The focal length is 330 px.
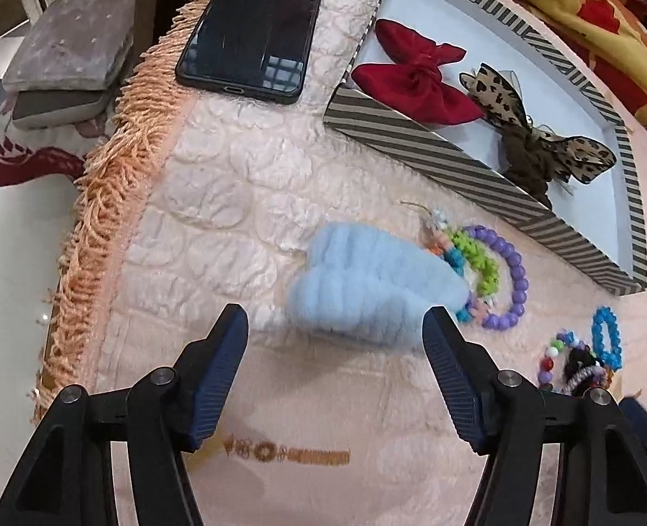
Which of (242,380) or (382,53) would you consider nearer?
(242,380)

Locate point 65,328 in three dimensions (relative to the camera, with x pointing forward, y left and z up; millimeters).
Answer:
(121, 121, -34)

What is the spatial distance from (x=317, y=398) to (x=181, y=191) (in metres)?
0.118

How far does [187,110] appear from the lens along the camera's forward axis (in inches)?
6.08

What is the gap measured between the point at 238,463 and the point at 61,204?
102.3 cm

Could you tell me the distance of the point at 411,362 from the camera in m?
0.169

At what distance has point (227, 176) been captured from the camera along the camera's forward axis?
155 millimetres

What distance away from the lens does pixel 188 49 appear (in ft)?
0.505

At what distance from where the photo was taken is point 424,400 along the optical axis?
16.6 centimetres

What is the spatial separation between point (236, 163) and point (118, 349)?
0.106m

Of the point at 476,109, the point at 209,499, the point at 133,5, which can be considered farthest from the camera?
the point at 133,5

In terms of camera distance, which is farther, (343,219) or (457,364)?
(343,219)

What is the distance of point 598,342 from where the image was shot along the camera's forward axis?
0.703 ft

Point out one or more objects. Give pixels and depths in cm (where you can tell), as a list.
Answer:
- fluffy light-blue scrunchie [371, 290]: 13.2 cm
- black phone [257, 25]: 16.9 cm
- red bow [414, 79]: 17.9 cm
- cushioned stool [68, 46]

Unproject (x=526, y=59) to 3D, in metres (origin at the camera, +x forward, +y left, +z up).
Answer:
(0.259, -0.217, 0.213)

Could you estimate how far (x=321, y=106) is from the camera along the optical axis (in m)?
0.177

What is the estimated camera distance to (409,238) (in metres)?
0.179

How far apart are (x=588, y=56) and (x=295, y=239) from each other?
19.00 inches
